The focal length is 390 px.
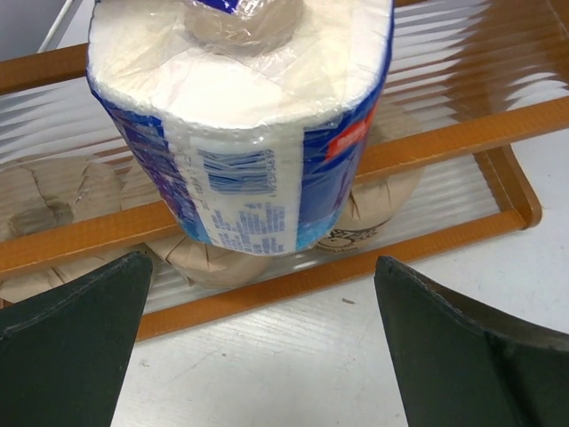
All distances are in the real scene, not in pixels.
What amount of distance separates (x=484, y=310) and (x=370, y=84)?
69 mm

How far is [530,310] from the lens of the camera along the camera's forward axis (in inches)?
14.40

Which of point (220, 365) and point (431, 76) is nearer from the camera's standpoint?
point (220, 365)

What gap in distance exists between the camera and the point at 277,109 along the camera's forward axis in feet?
0.364

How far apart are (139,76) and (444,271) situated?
341mm

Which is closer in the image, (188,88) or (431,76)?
(188,88)

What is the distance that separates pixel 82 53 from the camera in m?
0.255

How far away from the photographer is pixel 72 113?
15.49 inches

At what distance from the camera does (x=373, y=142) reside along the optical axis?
0.258 meters

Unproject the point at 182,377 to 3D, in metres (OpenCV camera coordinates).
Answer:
(-0.090, 0.146, 0.336)

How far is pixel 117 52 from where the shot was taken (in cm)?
12.1

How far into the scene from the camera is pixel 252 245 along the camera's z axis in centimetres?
18.5

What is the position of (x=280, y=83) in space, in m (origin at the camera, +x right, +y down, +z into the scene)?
(-0.001, -0.039, 0.115)

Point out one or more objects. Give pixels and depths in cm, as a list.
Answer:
- orange-brown shelf (450, 138): 24.3 cm
- blue-and-white roll (245, 133): 11.0 cm

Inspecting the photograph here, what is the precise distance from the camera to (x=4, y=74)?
248 millimetres

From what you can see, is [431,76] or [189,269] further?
[431,76]

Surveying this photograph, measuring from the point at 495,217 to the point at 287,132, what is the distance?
0.329 m

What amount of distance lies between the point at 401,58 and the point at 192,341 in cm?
37.2
